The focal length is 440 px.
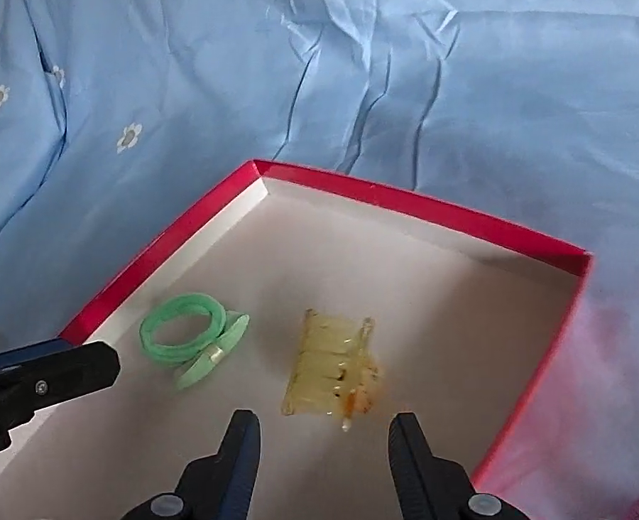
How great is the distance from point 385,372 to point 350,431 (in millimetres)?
28

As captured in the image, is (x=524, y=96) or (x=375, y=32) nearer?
(x=524, y=96)

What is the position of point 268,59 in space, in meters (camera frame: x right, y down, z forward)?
(-0.051, -0.202, 0.403)

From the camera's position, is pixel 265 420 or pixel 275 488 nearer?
pixel 275 488

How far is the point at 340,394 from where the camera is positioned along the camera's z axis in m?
0.149

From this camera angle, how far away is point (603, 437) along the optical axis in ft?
0.395

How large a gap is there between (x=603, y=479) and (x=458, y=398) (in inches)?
2.50

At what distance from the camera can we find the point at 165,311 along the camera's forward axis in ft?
0.650

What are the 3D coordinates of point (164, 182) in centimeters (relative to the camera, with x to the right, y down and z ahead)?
(-14.8, -7.7, 39.9)

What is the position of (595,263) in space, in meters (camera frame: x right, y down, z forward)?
(0.124, -0.002, 0.169)

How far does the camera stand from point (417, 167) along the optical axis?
0.864ft

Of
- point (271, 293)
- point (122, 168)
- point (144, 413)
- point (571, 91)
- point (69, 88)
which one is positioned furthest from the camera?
point (69, 88)

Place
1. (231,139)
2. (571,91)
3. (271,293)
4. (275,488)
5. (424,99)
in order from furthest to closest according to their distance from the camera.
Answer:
(231,139)
(424,99)
(571,91)
(271,293)
(275,488)

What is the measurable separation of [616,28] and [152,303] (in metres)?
0.393

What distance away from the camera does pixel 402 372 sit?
16.8 cm

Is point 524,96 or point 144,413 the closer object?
point 144,413

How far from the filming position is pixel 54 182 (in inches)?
22.38

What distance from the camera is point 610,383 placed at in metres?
0.133

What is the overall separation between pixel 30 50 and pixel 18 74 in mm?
51

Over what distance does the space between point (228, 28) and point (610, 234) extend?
413 mm

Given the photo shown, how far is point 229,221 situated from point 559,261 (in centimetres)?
19.6

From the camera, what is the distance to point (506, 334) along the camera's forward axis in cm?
16.3

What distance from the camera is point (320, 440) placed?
157 millimetres
